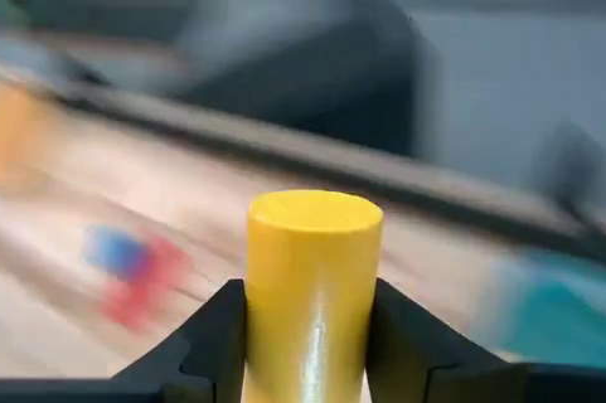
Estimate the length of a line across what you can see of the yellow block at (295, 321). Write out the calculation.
Physical size ≈ 2.6 cm
Edges: (249, 319), (367, 325)
Size in the image = √((367 − 249)² + (325 − 319)²) = 118 px
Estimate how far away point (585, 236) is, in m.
0.280
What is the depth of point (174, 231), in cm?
41.9
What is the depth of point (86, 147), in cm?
52.0
